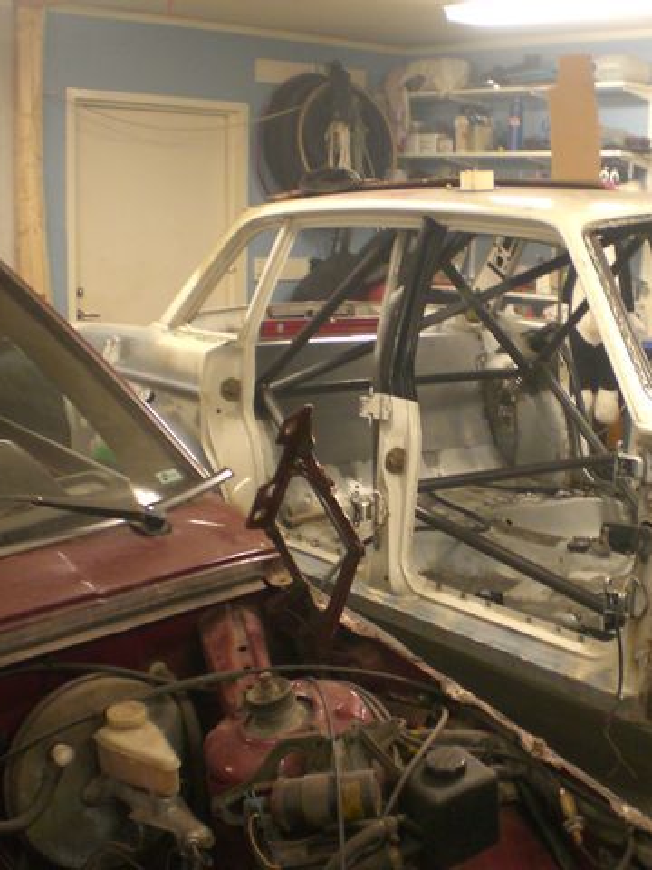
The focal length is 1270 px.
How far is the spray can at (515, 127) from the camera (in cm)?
666.5
